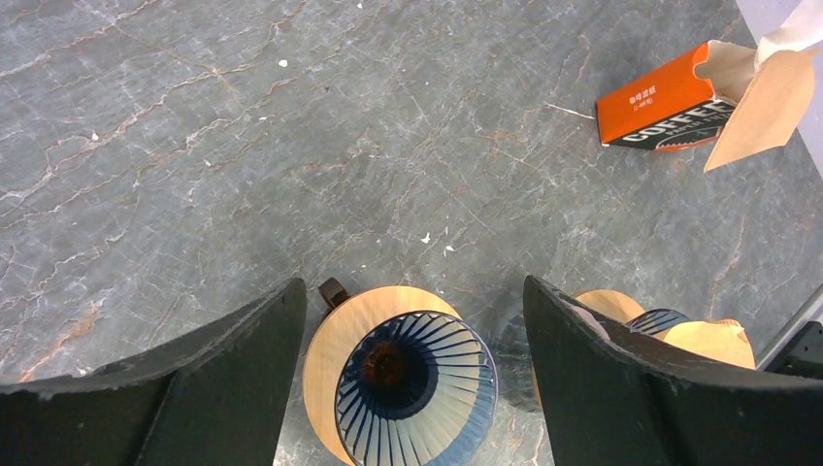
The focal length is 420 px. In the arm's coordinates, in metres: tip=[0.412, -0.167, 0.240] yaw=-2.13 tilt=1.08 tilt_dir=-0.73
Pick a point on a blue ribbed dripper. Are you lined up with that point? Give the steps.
Blue ribbed dripper: at (417, 389)
Spot straight below the gripper: (351, 295)
Offset right in the picture ~ 0.048 m
Offset up in the picture ~ -0.063 m
Picture right, in the arm's axes = (cos(yaw), sin(yaw)) = (cos(-2.13), sin(-2.13)) = (-0.531, -0.848)
Picture up, in the arm's axes = (-sin(yaw), cos(yaw)) = (0.848, -0.531)
Move = offset right * picture right + offset up * picture up = 0.048 * (-0.531, -0.848) + (-0.063) * (0.848, -0.531) = (-0.079, -0.007) m
Target = tip + move = (0.412, -0.167) + (-0.079, -0.007) = (0.333, -0.174) m
Length of the move = sqrt((-0.079)**2 + (-0.007)**2) = 0.079 m
Lined up (within 0.02 m)? 0.079 >= 0.02, so no
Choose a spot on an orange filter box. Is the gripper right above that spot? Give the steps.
Orange filter box: at (660, 102)
Spot straight below the gripper: (351, 295)
Offset right in the picture ~ 0.295 m
Offset up in the picture ~ 0.186 m
Picture right, in the arm's axes = (cos(yaw), sin(yaw)) = (cos(-2.13), sin(-2.13)) = (-0.531, -0.848)
Picture up, in the arm's axes = (-sin(yaw), cos(yaw)) = (0.848, -0.531)
Move = offset right * picture right + offset up * picture up = 0.295 * (-0.531, -0.848) + 0.186 * (0.848, -0.531) = (0.001, -0.349) m
Target = tip + move = (0.412, -0.167) + (0.001, -0.349) = (0.413, -0.516) m
Length of the move = sqrt(0.001**2 + (-0.349)**2) = 0.349 m
Lined up (within 0.02 m)? 0.349 >= 0.02, so no
